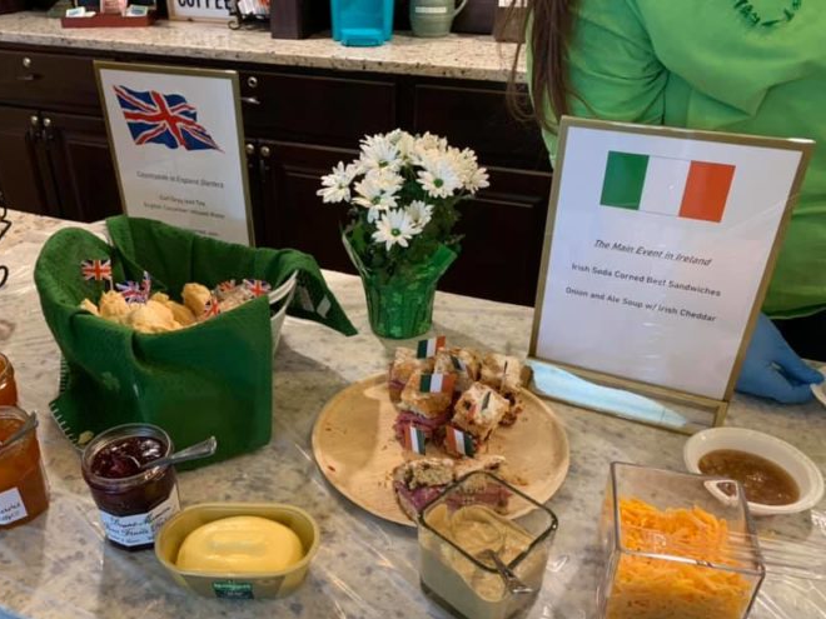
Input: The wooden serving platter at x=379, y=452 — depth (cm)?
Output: 97.7 centimeters or so.
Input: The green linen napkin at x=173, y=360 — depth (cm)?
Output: 92.3 centimeters or so.
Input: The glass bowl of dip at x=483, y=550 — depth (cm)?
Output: 81.7 centimeters or so.
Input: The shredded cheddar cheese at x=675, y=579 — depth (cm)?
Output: 77.2 centimeters or so.
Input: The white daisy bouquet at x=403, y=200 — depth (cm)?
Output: 106.6 centimeters or so.
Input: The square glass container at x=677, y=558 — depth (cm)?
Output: 77.2 centimeters or so.
